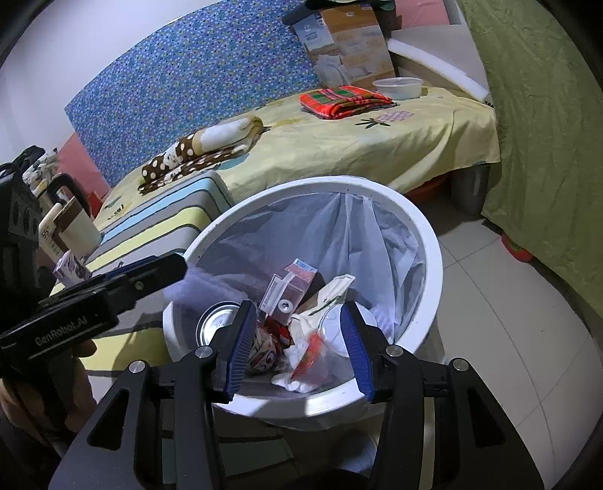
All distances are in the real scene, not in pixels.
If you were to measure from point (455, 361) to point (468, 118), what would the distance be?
0.734 m

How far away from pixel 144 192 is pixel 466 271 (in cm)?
121.6

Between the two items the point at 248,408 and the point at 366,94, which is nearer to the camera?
the point at 248,408

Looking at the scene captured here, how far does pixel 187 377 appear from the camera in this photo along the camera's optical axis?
0.060m

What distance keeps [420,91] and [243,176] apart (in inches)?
33.04

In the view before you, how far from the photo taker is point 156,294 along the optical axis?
21.0cm

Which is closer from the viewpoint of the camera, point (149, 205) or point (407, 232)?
point (407, 232)

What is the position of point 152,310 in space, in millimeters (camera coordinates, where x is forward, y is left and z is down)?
(196, 143, 60)

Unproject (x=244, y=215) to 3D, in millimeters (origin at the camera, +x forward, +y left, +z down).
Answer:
(269, 60, -41)

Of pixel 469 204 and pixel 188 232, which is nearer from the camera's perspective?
pixel 188 232

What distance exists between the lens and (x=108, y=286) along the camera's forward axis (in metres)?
0.090

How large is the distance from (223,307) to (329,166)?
0.443 meters

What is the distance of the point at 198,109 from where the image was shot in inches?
45.00

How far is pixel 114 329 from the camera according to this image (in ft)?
0.629

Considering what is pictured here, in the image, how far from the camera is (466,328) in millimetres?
503

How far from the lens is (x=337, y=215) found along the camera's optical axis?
257mm

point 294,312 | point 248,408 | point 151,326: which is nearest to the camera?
point 248,408

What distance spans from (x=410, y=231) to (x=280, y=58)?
142.7 centimetres

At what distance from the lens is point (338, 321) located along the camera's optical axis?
0.578ft

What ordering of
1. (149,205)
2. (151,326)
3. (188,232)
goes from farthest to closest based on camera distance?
(149,205), (188,232), (151,326)

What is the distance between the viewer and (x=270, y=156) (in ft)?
1.857

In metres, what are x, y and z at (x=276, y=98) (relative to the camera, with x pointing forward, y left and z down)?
(1.208, 0.118, -0.934)

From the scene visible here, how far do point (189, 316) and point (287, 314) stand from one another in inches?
3.96
